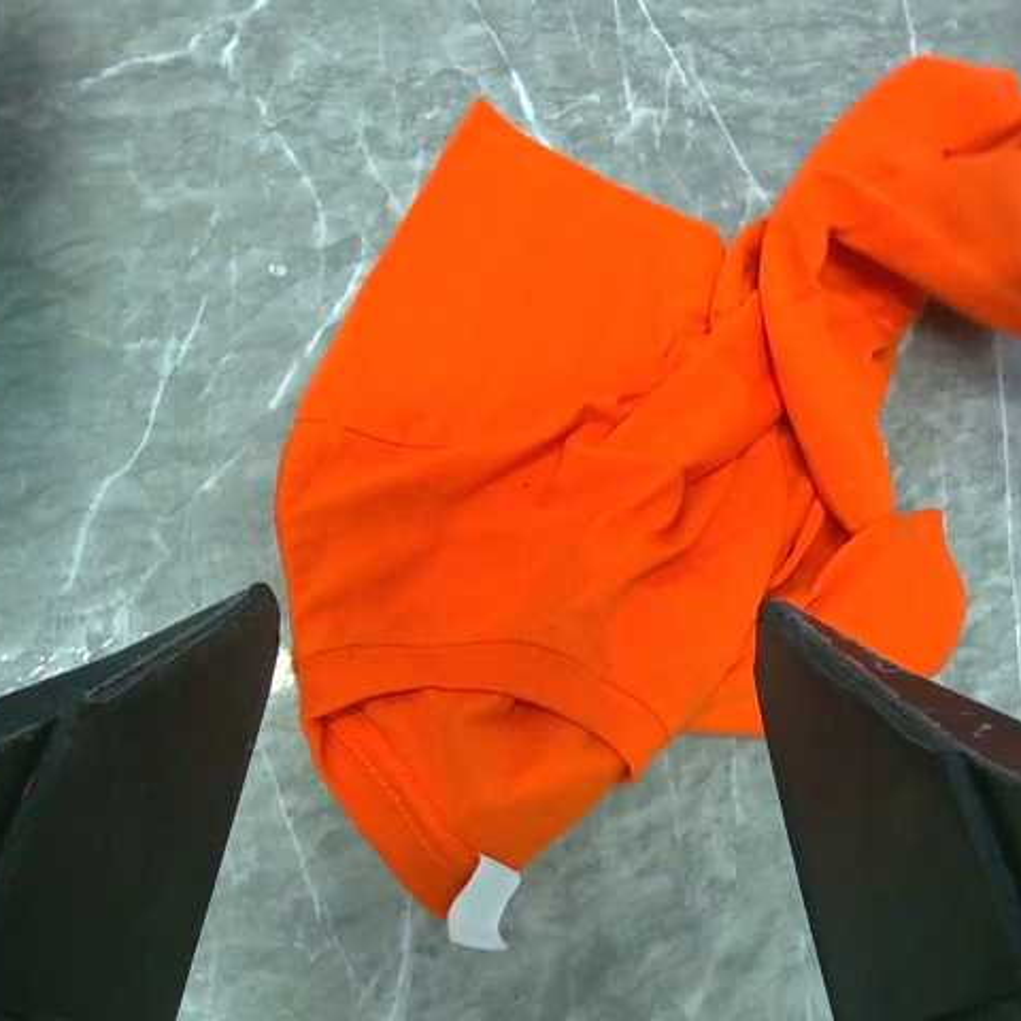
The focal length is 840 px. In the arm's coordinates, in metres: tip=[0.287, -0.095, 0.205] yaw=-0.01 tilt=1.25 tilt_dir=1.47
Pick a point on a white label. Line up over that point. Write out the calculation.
White label: pixel (479, 905)
Where the gripper would land: (411, 716)
Gap right in the picture ≈ 0.028 m
Gap up in the picture ≈ -0.063 m
Picture right, in the arm's axes = (cos(yaw), sin(yaw)) = (cos(-0.01), sin(-0.01)) = (1.000, -0.010)
Picture up, in the arm's axes = (-sin(yaw), cos(yaw)) = (0.010, 1.000)
Move = gap right · picture right + gap up · picture up = 0.028 · (1.000, -0.010) + (-0.063) · (0.010, 1.000) = (0.027, -0.063) m
Goal = tip + move = (0.287, -0.095) + (0.027, -0.063) = (0.314, -0.158) m
Length of the move = √(0.027² + (-0.063)²) = 0.069 m
Lined up before moving (within 0.02 m)? 0.069 ≥ 0.02, so no
